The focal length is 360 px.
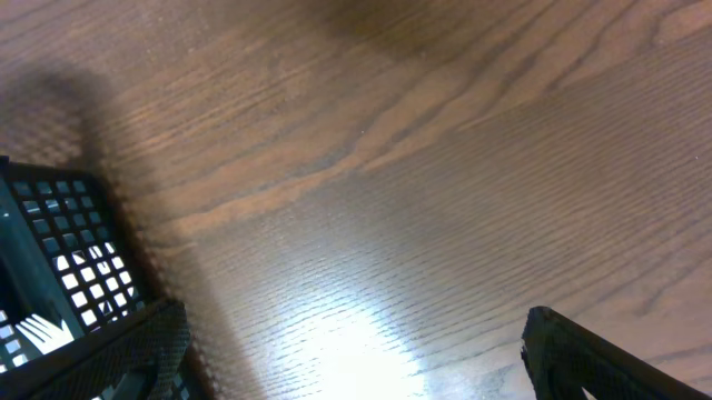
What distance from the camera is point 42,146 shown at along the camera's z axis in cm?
27.8

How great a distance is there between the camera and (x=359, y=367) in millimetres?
283

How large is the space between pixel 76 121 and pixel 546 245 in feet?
1.209

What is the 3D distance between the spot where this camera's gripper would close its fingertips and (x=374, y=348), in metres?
0.204

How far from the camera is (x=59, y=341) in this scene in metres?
0.283

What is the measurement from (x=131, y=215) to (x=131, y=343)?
0.242 m

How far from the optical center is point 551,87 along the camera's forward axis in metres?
0.255

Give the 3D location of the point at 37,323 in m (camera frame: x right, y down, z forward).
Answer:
(-0.247, 0.099, 0.280)

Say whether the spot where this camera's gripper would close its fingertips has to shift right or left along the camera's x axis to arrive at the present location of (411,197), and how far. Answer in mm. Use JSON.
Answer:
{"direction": "right", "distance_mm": 43}

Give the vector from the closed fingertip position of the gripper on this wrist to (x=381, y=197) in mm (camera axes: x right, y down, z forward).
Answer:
(21, -36, 174)

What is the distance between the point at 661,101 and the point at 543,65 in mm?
87

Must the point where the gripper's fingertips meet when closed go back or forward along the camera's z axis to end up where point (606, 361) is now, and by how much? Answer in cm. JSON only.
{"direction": "back", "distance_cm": 2.9}

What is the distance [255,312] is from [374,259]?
0.103 m

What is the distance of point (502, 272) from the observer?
0.270 meters

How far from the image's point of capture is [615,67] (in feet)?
0.824

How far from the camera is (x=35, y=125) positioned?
277 millimetres

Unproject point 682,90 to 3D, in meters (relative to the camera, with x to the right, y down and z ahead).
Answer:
(0.231, -0.076, 0.250)

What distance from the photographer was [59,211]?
0.753ft

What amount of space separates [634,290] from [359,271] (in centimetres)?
20.5

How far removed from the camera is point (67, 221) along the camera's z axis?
23.2 centimetres

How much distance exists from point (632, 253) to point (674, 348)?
0.261 ft

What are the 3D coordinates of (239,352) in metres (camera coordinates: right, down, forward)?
(-0.090, 0.123, 0.287)
